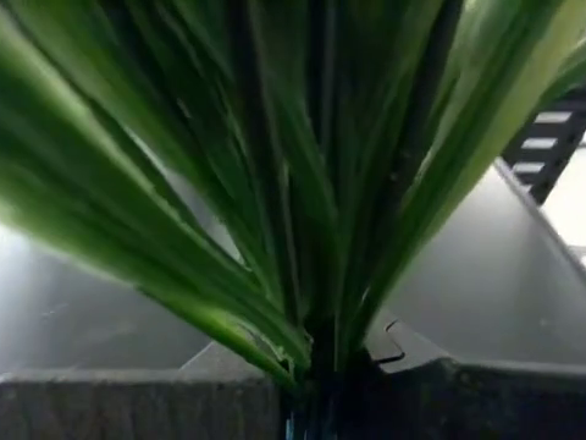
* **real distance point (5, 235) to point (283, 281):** 33 cm.
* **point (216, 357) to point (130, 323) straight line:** 22 cm.
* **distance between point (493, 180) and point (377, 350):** 37 cm.
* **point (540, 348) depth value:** 26 cm.
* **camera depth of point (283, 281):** 7 cm.
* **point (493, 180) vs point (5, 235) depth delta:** 9 cm.
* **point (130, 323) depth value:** 25 cm.
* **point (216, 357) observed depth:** 6 cm.
